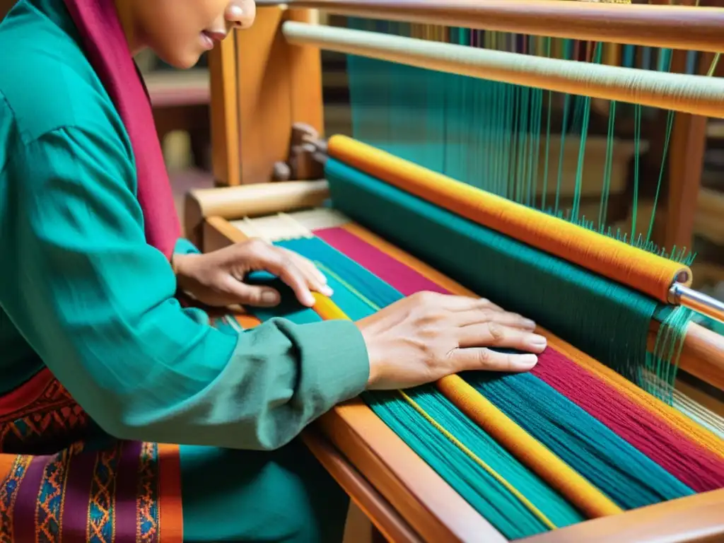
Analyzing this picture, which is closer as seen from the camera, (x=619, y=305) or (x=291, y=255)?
(x=619, y=305)

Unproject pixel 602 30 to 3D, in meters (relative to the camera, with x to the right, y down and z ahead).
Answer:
(0.27, -0.27, 0.89)

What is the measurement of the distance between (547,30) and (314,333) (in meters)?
0.48

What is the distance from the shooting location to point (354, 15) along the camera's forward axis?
150cm

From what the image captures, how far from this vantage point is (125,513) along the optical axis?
2.78ft

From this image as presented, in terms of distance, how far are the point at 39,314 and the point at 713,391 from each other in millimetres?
1472

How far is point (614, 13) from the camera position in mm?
874

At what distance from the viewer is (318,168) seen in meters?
1.77

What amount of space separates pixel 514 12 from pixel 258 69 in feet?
2.72

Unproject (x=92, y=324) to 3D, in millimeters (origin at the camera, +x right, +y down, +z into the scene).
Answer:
(-254, 50, 739)

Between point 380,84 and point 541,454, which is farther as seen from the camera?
point 380,84

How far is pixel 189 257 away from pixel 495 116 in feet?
1.75

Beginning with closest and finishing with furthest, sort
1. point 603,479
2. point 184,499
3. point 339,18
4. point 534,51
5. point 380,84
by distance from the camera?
point 603,479
point 184,499
point 534,51
point 380,84
point 339,18

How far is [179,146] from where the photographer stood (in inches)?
140

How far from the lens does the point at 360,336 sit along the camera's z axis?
2.85ft

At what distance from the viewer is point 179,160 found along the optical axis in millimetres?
3381

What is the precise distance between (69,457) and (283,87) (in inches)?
42.3

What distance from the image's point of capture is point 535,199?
1227mm

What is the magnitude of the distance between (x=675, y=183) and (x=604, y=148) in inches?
14.2

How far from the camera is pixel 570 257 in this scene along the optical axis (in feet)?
3.26

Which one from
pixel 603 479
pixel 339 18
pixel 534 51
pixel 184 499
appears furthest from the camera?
pixel 339 18

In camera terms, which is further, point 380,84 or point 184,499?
point 380,84

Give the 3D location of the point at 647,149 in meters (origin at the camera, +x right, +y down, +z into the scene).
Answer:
(0.57, -0.24, 1.55)
